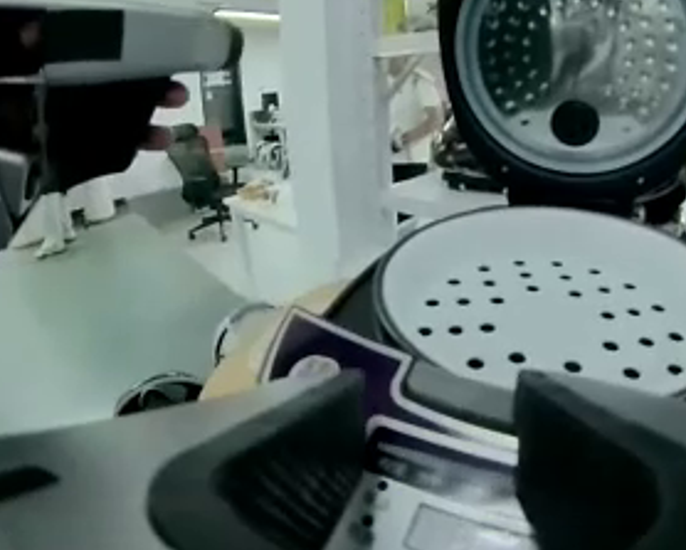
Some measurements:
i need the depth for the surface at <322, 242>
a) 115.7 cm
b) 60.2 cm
a
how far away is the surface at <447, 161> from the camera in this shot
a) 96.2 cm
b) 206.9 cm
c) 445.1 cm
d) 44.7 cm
a
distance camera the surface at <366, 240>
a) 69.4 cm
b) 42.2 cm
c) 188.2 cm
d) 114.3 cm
d
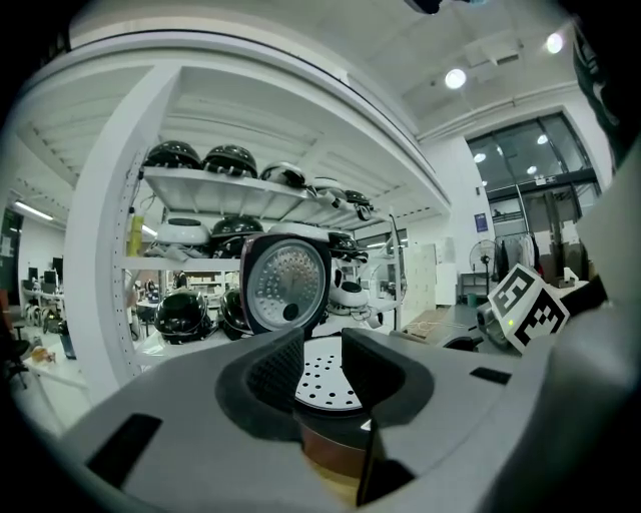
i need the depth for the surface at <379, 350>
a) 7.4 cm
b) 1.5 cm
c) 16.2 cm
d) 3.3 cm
a
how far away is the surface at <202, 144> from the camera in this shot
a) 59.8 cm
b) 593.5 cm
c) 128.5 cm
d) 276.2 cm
c
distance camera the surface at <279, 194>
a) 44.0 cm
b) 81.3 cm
b
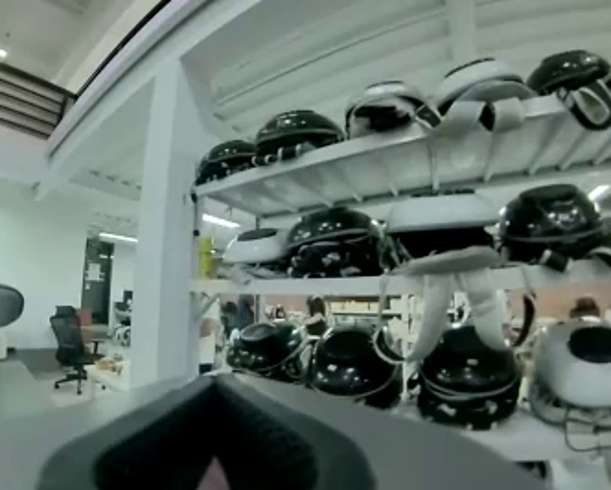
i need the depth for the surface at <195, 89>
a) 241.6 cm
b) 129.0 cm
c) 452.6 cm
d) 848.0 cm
b
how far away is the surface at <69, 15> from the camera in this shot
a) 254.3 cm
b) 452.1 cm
a
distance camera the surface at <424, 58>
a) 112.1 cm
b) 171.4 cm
b
